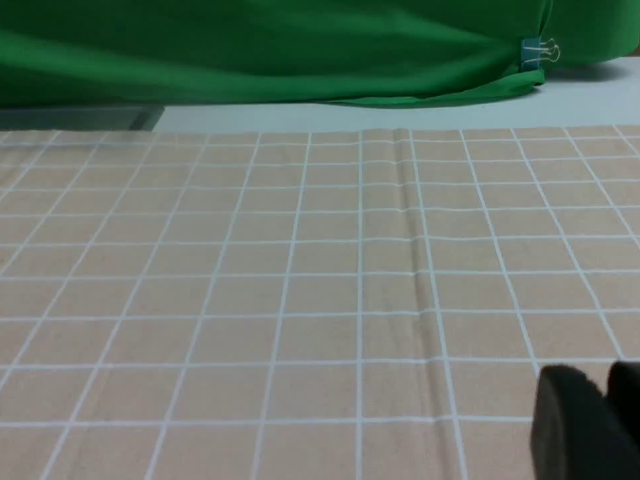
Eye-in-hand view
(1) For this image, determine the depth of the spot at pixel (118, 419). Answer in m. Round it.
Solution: 0.28 m
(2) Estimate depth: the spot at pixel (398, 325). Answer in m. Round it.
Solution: 0.31 m
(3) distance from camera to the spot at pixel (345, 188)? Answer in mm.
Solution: 432 mm
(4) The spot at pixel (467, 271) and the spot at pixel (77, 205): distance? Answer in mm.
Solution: 282 mm
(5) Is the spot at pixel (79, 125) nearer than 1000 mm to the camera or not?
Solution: Yep
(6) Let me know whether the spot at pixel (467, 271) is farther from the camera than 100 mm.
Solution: Yep
